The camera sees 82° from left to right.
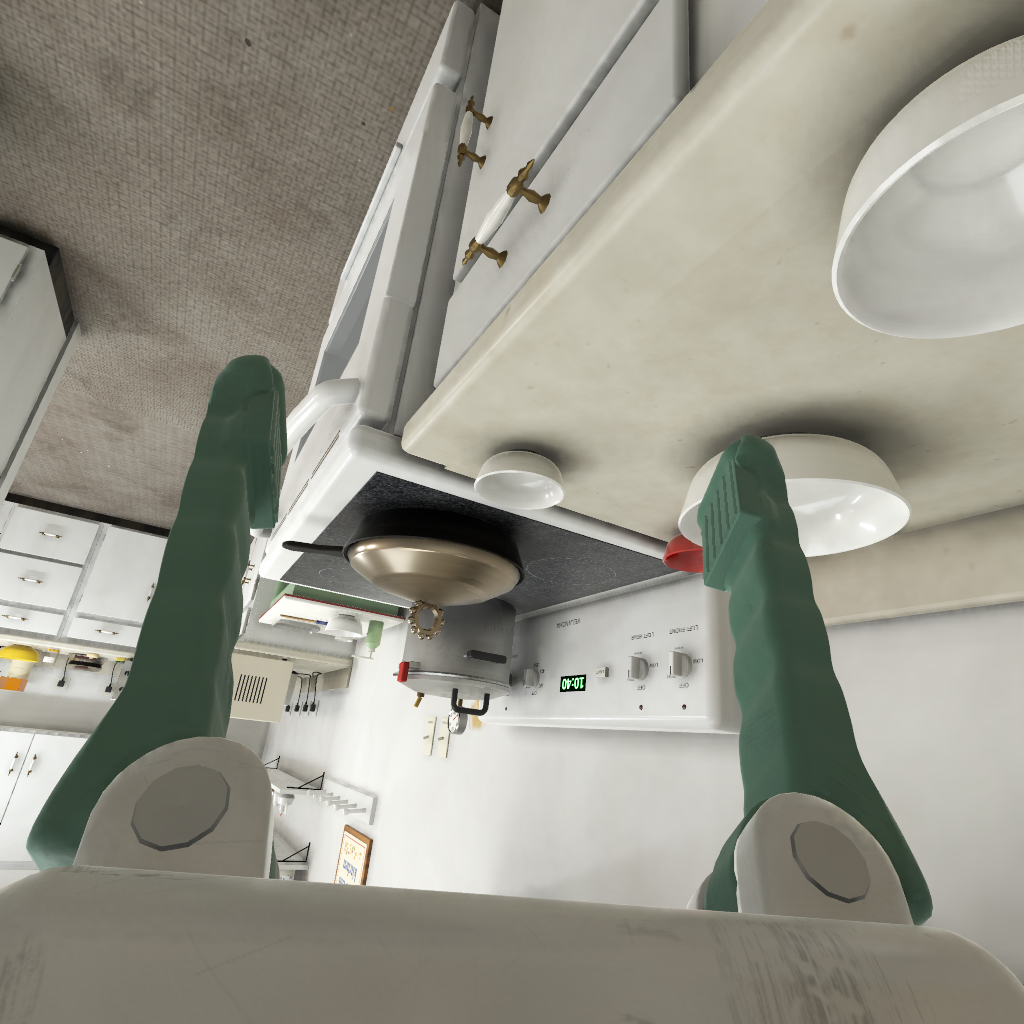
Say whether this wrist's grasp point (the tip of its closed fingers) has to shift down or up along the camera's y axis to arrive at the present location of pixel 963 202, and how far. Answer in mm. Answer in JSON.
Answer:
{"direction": "up", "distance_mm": 143}

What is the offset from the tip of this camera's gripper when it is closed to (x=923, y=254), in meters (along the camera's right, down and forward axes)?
(0.229, -0.122, 0.150)

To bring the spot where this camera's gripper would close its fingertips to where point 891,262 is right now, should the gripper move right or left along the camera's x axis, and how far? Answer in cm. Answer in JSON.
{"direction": "right", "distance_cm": 21.1}

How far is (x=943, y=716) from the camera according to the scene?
66.4 cm

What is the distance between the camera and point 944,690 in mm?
670

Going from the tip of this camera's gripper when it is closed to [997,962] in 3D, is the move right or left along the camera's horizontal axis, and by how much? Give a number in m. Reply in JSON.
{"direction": "right", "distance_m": 0.049}

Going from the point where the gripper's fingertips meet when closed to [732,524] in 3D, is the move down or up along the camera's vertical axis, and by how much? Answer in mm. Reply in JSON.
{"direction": "down", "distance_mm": 23}

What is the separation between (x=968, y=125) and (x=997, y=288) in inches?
5.16

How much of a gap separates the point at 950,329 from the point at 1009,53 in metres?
0.130

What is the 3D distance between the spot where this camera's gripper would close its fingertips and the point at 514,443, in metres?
0.454

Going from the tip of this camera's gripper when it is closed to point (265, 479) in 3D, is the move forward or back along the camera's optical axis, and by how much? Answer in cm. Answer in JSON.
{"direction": "back", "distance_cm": 3.9}

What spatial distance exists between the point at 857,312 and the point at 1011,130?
0.322ft

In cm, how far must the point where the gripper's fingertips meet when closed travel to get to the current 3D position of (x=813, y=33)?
24.5

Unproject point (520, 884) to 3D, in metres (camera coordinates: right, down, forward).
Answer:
(0.018, 0.796, 1.259)

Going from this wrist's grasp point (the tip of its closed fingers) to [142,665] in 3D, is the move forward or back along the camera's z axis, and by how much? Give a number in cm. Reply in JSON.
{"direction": "back", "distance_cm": 9.5}

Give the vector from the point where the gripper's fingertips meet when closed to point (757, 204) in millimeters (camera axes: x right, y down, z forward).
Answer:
(142, -155, 160)

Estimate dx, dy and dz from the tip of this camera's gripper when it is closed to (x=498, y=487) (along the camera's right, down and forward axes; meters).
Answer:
(-0.014, -0.008, 0.503)

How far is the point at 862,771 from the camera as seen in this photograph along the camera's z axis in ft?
0.286

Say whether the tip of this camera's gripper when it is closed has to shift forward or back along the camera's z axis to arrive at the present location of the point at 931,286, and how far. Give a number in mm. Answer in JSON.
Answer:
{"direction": "forward", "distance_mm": 149}

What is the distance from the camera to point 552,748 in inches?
50.83
